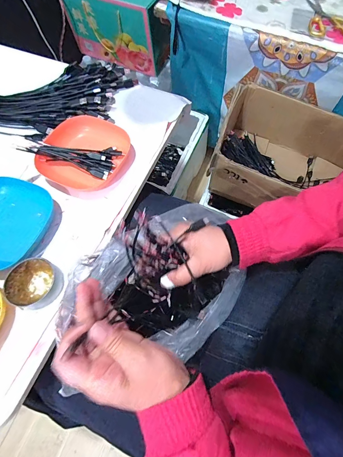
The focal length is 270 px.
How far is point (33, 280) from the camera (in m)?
0.353
